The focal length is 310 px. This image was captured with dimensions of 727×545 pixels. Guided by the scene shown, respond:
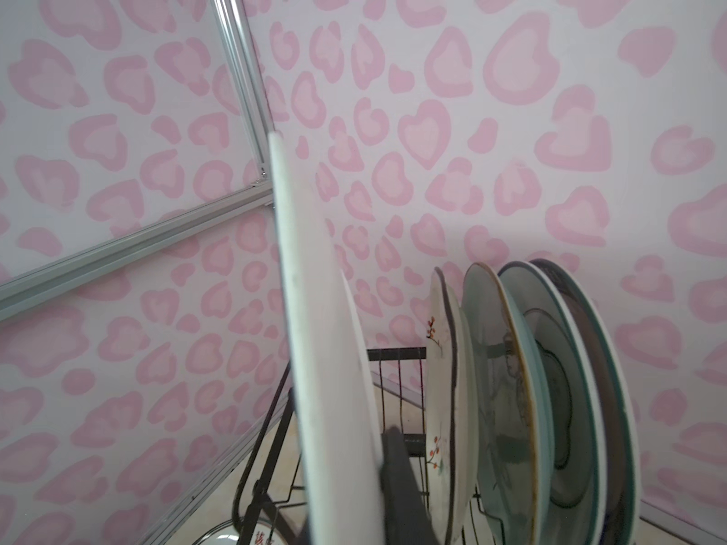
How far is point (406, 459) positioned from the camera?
7.9 cm

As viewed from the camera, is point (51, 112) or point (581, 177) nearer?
point (581, 177)

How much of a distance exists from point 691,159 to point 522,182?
0.133m

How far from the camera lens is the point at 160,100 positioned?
0.429 meters

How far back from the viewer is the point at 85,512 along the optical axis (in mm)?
448

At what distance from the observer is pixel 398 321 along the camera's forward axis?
574mm

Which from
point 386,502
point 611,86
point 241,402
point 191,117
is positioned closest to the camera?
point 386,502

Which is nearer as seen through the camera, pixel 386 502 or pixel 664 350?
pixel 386 502

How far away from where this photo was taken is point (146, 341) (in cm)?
47.2

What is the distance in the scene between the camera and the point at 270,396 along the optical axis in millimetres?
688

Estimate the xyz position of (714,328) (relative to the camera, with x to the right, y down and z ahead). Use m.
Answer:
(0.347, 0.051, 0.301)

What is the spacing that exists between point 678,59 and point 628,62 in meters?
0.032

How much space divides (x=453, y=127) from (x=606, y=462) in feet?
1.093

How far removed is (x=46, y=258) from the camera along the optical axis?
36.8 centimetres

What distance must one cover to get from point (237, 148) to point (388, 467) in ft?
1.833

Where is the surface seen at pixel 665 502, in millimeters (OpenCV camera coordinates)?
(405, 287, 406)

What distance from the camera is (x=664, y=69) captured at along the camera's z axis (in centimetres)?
25.3
